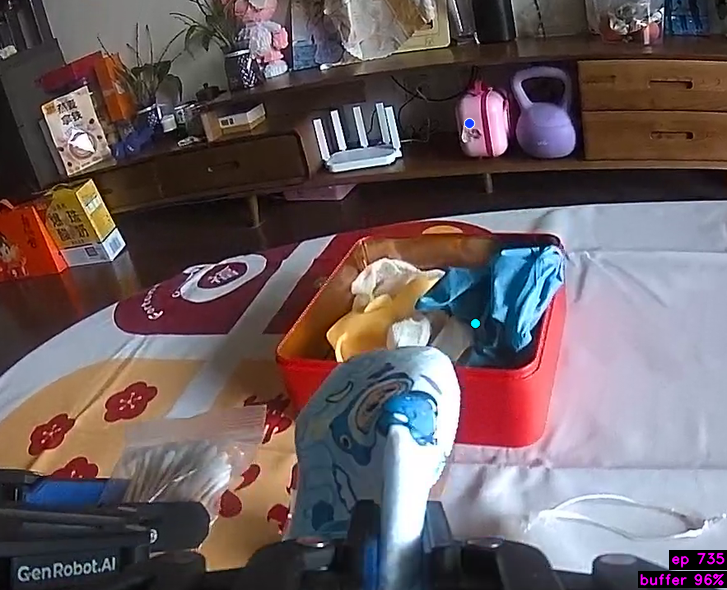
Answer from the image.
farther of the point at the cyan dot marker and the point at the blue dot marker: point at the blue dot marker
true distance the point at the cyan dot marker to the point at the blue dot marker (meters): 1.4
